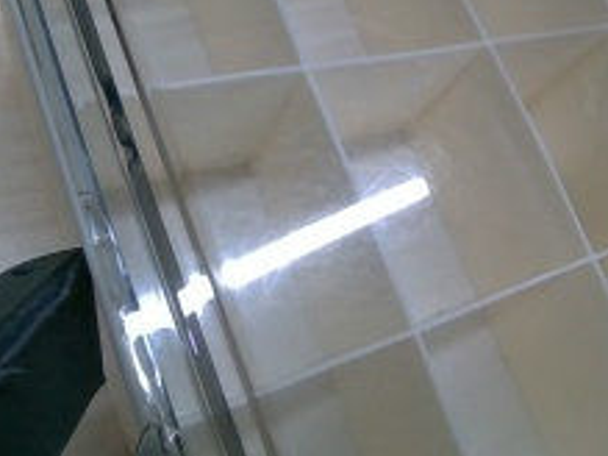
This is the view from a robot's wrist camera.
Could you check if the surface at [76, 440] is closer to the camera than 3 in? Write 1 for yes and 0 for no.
0
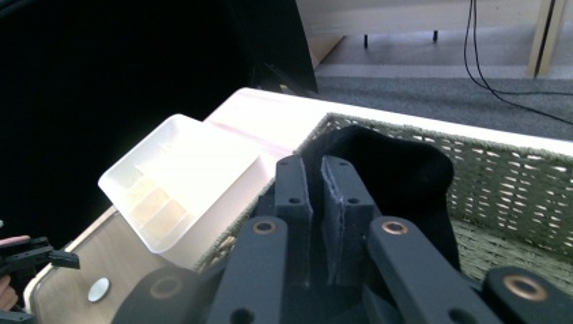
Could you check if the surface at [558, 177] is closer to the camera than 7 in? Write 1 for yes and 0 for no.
0
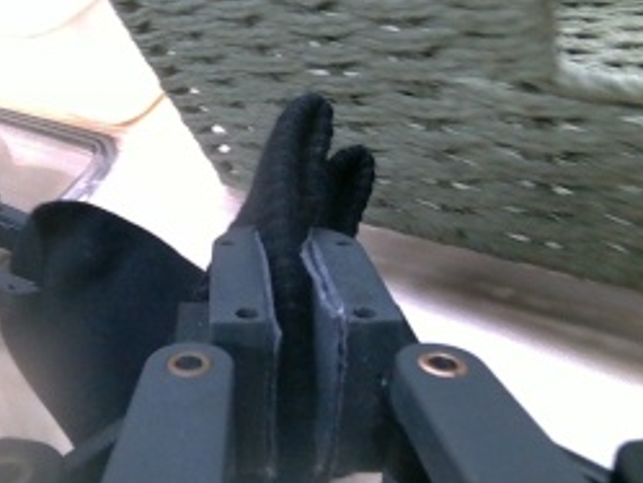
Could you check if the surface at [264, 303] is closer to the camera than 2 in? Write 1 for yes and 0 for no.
0
